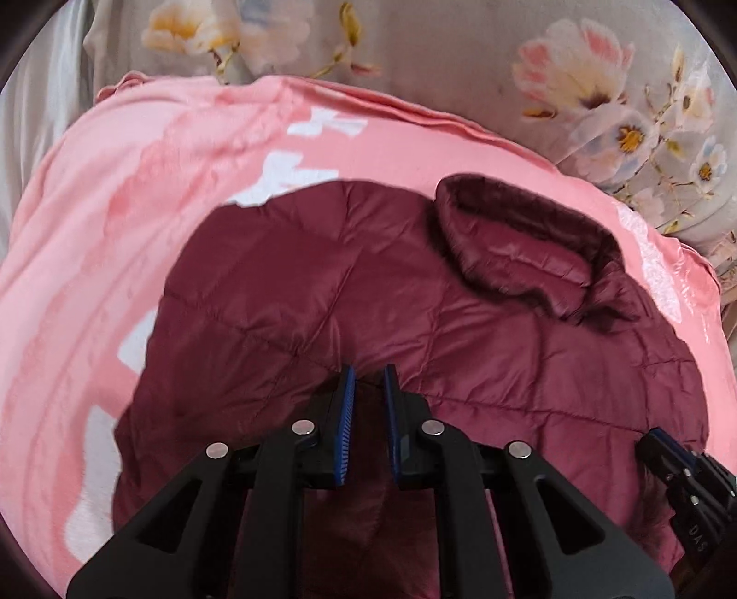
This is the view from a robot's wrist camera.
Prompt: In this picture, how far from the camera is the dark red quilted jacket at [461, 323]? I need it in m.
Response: Approximately 0.169 m

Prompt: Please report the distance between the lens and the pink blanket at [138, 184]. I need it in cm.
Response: Approximately 19.3 cm

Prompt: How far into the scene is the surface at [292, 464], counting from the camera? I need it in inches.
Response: Approximately 2.4 in

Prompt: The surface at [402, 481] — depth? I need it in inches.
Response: Approximately 2.5 in

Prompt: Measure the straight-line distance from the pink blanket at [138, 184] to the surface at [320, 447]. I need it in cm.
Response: Approximately 28.7 cm

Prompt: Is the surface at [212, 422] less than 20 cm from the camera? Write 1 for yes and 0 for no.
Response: 1

